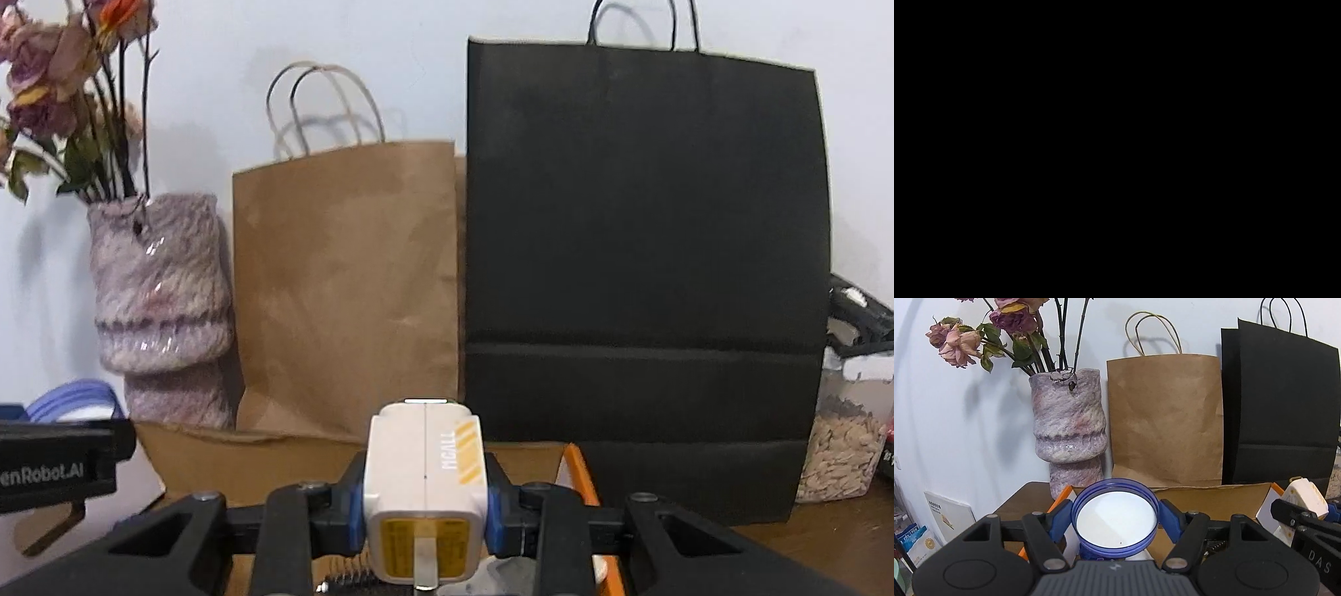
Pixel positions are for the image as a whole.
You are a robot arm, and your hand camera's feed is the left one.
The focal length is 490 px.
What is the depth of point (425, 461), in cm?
11.9
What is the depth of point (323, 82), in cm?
39.0
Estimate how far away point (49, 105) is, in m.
0.242
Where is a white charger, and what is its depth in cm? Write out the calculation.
Position in the image: (425, 491)
Endpoints: (362, 495), (487, 495)
Apparent span = 487 - 362 = 125 px
Actual span ~ 2.9 cm
Distance from the camera = focal length * actual span / apparent span = 490 * 2.9 / 125 = 11.4 cm
